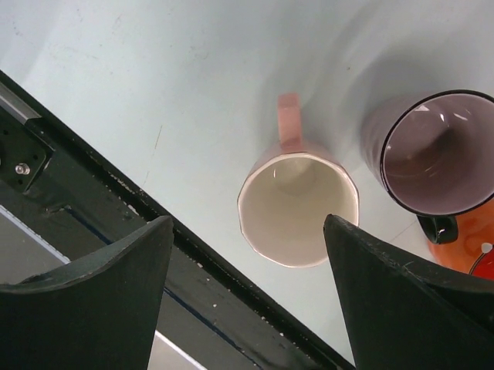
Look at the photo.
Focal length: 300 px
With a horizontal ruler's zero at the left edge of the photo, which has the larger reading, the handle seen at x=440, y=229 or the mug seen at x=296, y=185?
the handle
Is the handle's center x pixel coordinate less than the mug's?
no
